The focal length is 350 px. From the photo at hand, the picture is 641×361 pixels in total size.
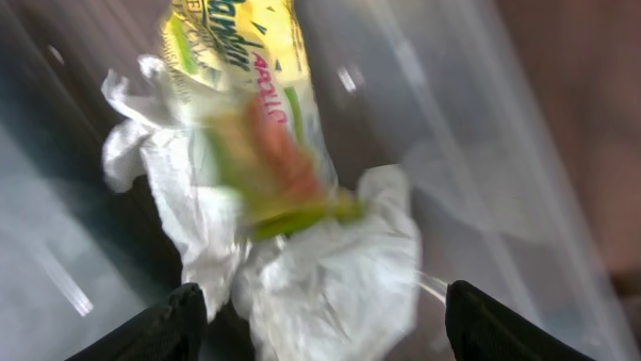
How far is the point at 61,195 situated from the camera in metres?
0.161

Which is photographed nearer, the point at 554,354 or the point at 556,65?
the point at 554,354

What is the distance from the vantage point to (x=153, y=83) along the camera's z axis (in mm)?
143

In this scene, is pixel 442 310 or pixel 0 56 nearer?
pixel 0 56

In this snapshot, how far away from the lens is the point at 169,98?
13.7 centimetres

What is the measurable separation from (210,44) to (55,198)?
105mm

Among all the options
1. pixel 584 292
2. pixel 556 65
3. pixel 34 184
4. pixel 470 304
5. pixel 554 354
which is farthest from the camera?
pixel 584 292

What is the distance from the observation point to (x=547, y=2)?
0.587 ft

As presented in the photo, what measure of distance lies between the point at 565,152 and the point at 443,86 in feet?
0.272

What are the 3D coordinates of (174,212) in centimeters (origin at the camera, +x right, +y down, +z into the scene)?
(-5.8, 1.3, 13.8)

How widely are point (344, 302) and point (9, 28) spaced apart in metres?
0.188

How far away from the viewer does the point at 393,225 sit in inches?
6.44

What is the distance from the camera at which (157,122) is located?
0.136 metres

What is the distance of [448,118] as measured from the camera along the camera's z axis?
0.181m

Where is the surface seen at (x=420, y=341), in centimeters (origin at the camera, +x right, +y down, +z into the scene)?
(5.6, 9.1, 19.5)

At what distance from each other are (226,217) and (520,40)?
17.3cm

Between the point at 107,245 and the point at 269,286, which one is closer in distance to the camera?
the point at 269,286

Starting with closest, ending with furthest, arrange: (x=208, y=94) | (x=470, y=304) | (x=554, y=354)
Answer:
(x=554, y=354) → (x=470, y=304) → (x=208, y=94)

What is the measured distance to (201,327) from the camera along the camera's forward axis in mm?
95

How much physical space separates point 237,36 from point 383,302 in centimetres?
13.1

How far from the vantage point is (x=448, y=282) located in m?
0.194

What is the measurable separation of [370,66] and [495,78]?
0.069m

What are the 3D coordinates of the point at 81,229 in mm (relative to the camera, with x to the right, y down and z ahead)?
(-114, 23, 165)
